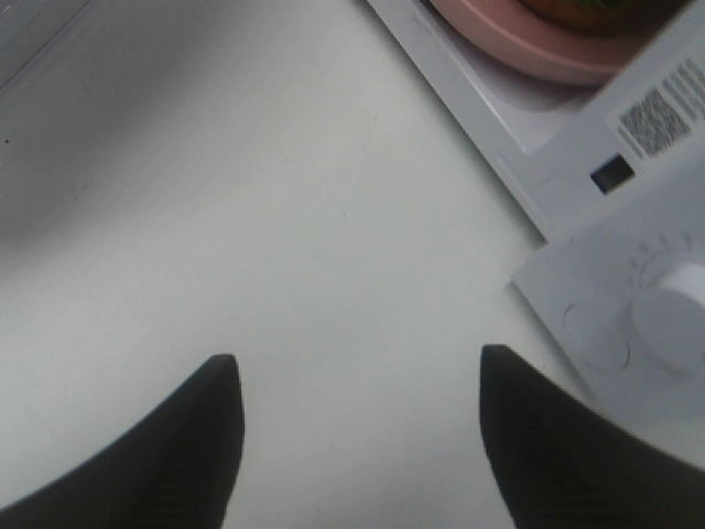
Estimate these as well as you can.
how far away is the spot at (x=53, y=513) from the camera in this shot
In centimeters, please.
6.3 centimeters
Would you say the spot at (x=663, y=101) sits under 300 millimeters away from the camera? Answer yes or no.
yes
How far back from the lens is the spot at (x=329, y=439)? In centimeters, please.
26.7 centimeters
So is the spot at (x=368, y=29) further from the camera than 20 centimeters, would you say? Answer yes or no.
yes
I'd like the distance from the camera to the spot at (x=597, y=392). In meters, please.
0.301 meters
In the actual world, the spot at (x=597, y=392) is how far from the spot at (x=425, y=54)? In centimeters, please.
20.6 centimeters
